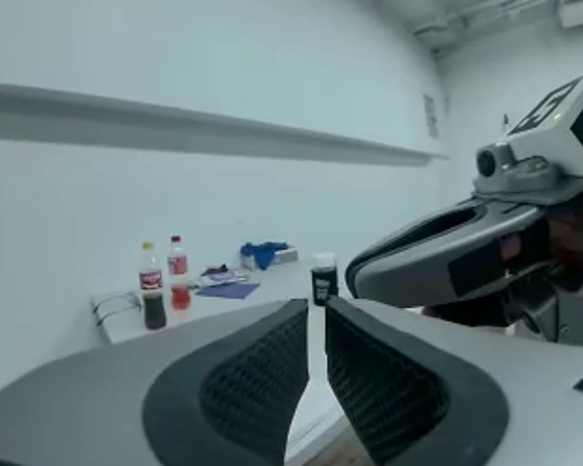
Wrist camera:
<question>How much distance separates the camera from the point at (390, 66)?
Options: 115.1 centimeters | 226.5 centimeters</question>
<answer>226.5 centimeters</answer>
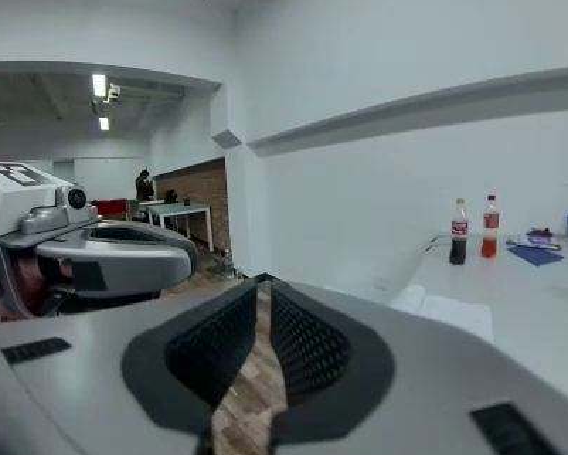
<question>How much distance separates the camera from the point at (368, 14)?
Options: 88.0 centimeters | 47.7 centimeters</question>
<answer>88.0 centimeters</answer>
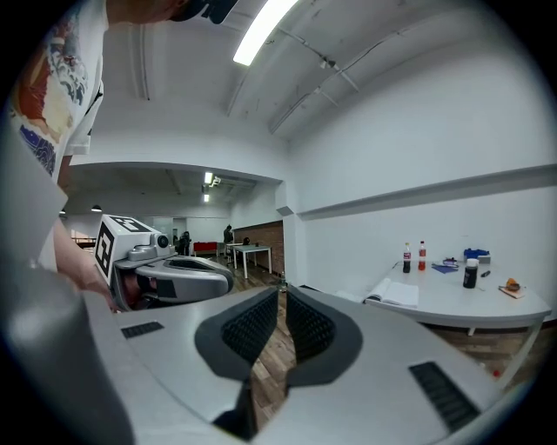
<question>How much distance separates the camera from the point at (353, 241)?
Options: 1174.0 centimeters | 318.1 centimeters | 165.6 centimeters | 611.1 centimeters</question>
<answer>165.6 centimeters</answer>
